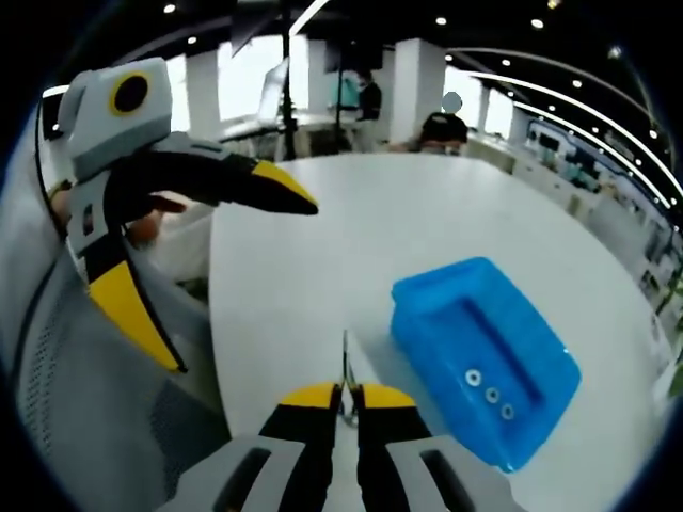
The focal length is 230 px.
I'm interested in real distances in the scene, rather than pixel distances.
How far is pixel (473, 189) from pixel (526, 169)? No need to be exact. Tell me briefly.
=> approx 209cm
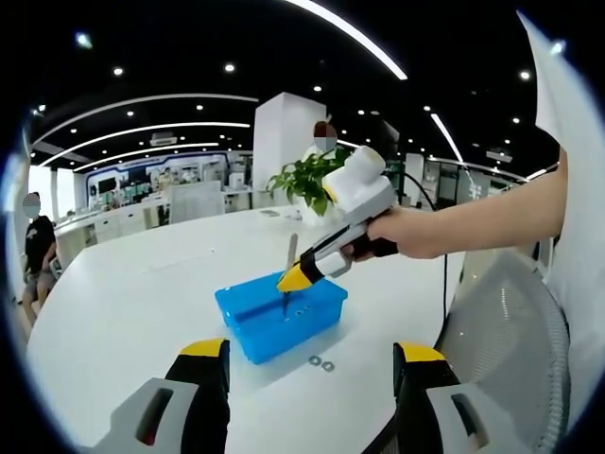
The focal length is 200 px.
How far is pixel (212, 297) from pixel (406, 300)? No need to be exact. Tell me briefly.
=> approx 38cm
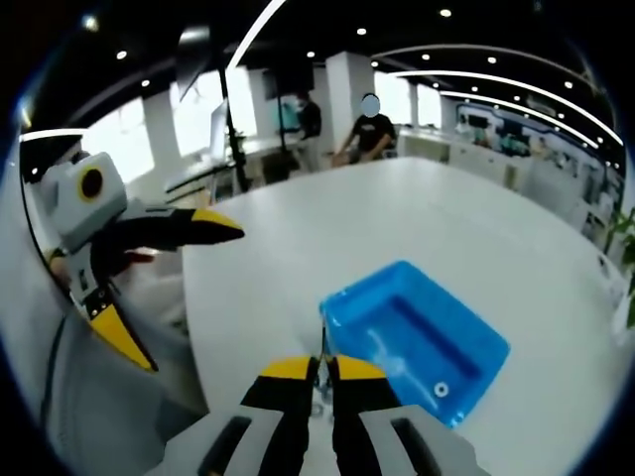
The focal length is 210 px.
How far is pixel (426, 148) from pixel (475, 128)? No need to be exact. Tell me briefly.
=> approx 207cm
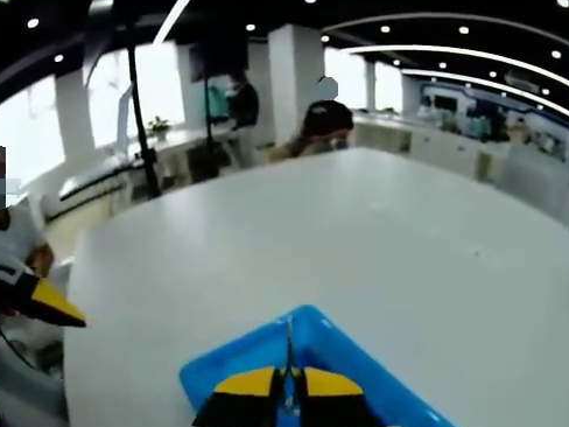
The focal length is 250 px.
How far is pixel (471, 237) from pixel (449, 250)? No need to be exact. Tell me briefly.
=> approx 10cm
